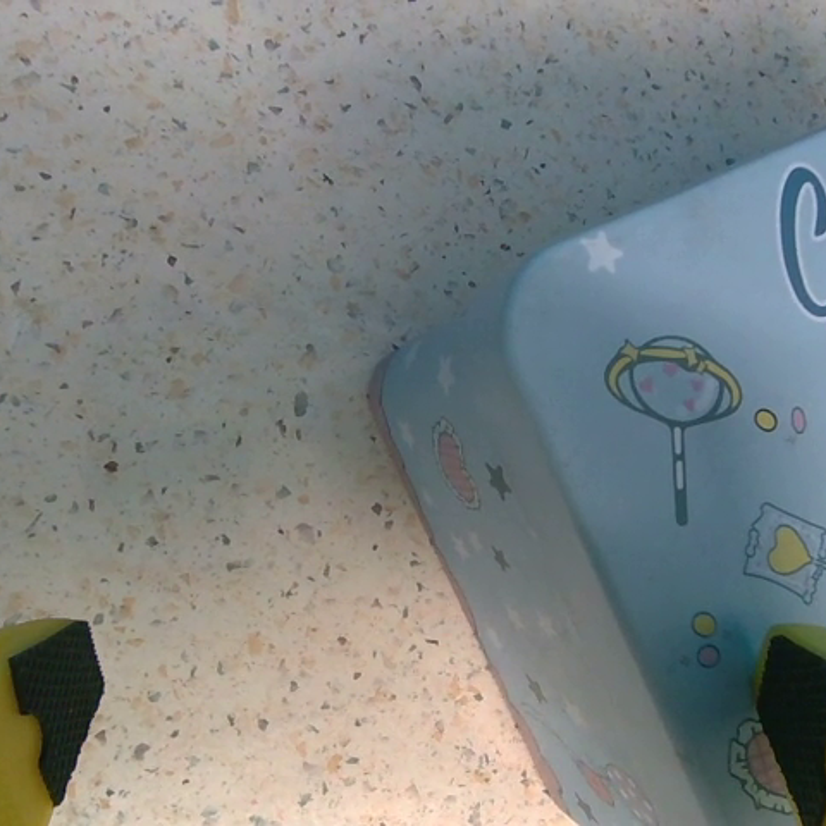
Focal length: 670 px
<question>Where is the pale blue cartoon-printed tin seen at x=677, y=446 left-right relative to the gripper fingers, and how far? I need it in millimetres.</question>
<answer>Right by 35 mm</answer>
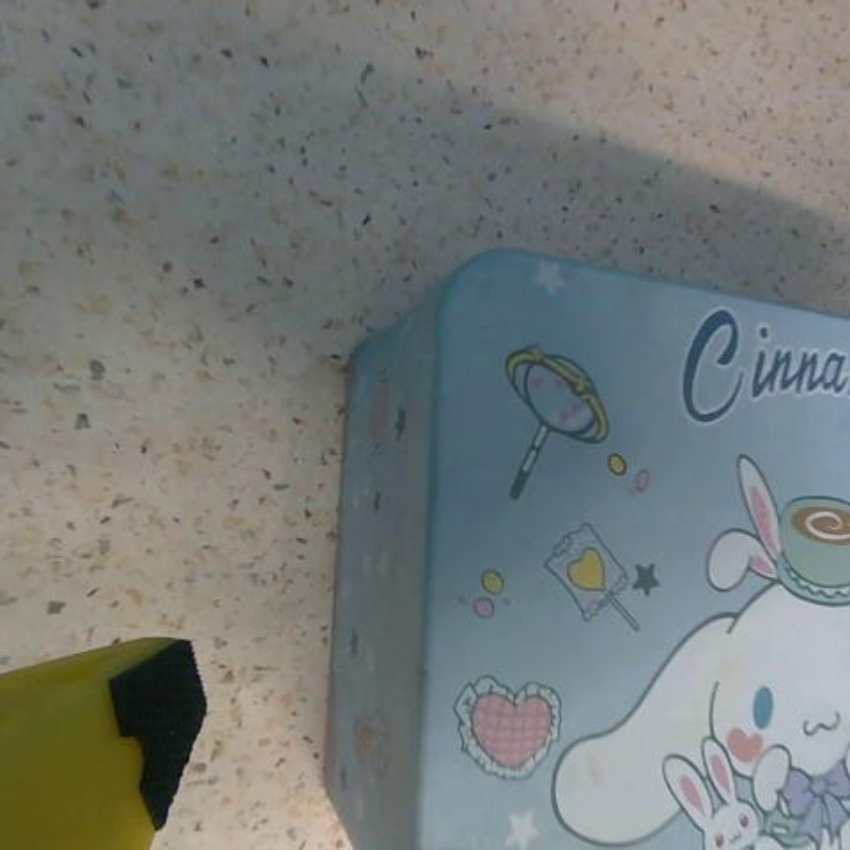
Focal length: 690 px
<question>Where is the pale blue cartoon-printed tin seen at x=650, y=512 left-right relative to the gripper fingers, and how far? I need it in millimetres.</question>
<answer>Right by 21 mm</answer>
